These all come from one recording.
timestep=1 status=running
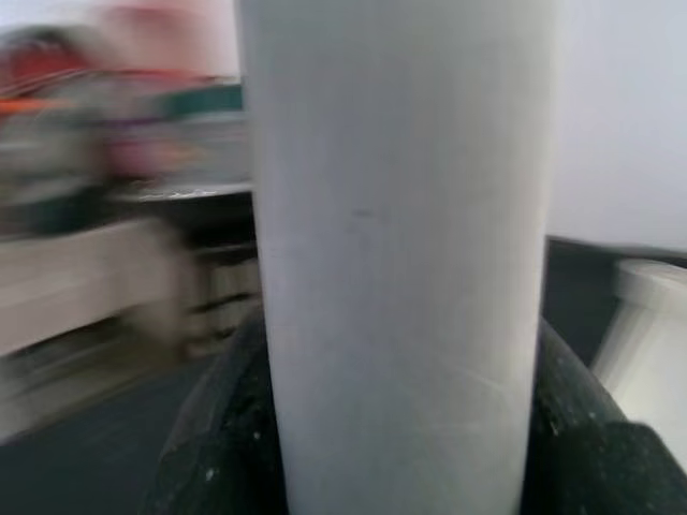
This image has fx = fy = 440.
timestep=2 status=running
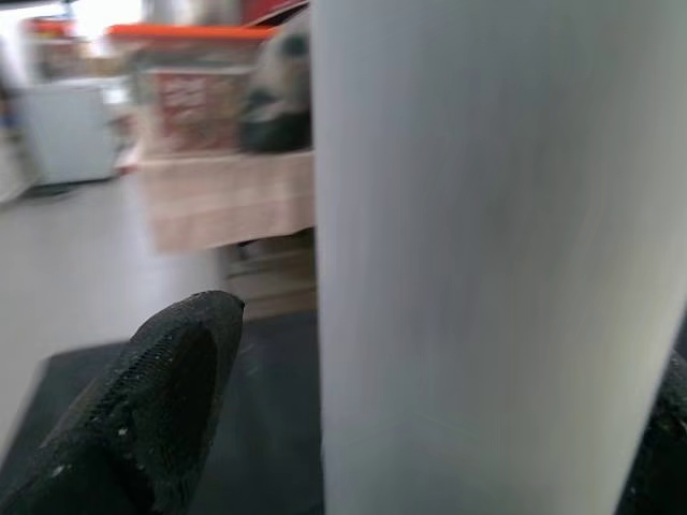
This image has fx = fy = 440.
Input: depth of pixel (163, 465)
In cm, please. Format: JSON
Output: {"result_cm": 6.6}
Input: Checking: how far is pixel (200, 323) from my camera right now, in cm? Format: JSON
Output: {"result_cm": 7.5}
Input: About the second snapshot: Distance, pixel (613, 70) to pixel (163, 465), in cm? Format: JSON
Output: {"result_cm": 7.8}
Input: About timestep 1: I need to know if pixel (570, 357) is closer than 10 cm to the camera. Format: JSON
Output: {"result": true}
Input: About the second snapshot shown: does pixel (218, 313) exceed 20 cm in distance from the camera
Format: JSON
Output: {"result": false}
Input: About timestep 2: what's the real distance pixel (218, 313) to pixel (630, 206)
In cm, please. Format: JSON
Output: {"result_cm": 6.7}
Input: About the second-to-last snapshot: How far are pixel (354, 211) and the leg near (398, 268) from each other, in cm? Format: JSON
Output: {"result_cm": 0.8}
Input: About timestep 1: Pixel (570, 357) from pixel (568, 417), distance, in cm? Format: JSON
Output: {"result_cm": 1.0}
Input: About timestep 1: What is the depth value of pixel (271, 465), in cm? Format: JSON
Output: {"result_cm": 5.9}
